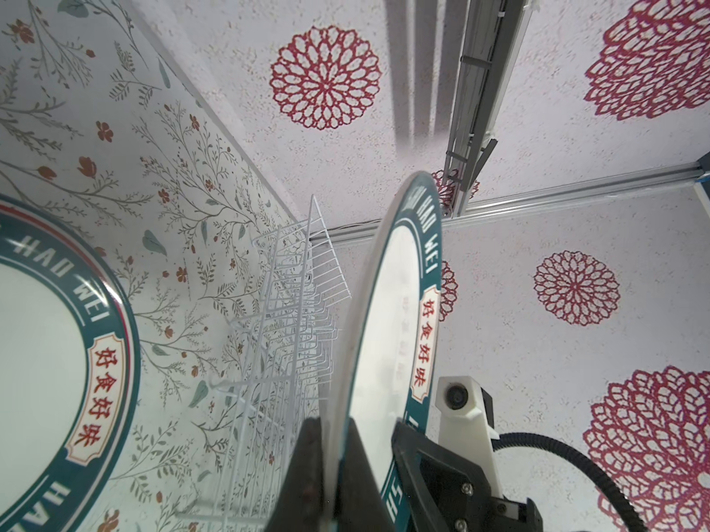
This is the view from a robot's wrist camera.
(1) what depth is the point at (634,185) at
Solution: 31 in
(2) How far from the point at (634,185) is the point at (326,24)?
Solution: 33 in
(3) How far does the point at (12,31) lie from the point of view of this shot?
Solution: 7 in
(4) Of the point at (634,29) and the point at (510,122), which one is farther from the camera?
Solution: the point at (510,122)
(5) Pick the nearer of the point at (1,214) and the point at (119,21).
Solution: the point at (1,214)
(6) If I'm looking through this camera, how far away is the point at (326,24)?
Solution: 15 in
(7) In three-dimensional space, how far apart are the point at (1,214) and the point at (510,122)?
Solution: 27 in
